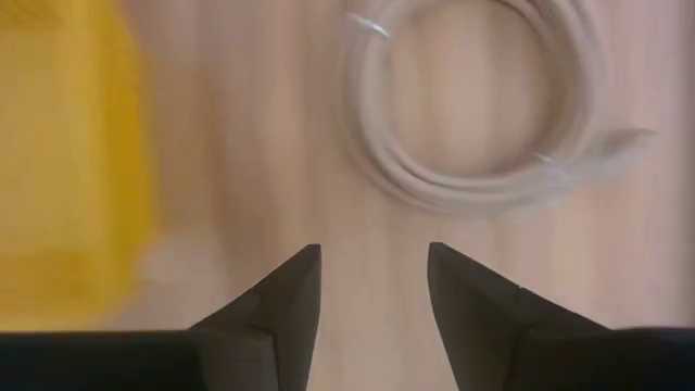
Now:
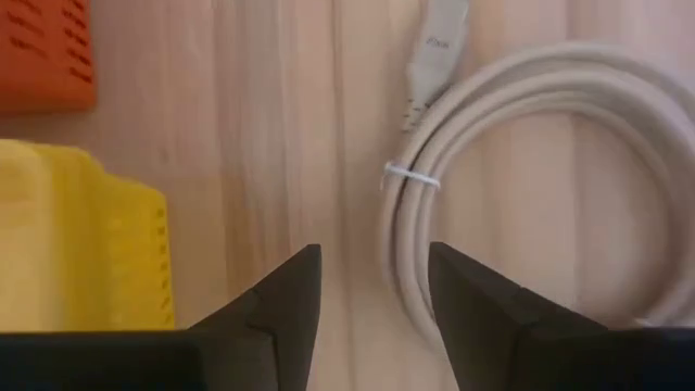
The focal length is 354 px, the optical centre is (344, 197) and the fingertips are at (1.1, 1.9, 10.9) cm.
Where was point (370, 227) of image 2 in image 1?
[336, 87]
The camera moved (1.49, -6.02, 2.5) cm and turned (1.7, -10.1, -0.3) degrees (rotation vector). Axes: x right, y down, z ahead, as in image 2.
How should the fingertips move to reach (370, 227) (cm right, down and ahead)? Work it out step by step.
In image 1: (336, 87)
Lens distortion: small
Without the rotation = (336, 87) rotated by (-1.7, 10.1, 0.3) degrees = (399, 97)
Parallax in y = 97 − 227 = -130 px
Pixels from centre = 97 − 197 = -100 px
Depth = (focal length × move down − pixels from centre × move ahead) ÷ parallax = (354 × (-6.02) − (-100) × 2.5) ÷ (-130) = (-2131.08 − (-250)) ÷ (-130) = -1881.08 ÷ (-130) = 14.5 cm
Right of the camera = (x − centre x) × depth ÷ focal length = (370 − 344) × 14.5 ÷ 354 = 1.1 cm
Down from the camera = (y − centre y) × depth ÷ focal length = (227 − 197) × 14.5 ÷ 354 = 1.2 cm
From the fingertips = (right, down, depth) − fingertips = (1.1, 1.2, 14.5) − (1.1, 1.9, 10.9) = (0.0, -0.7, 3.6) cm
Between the fingers? no
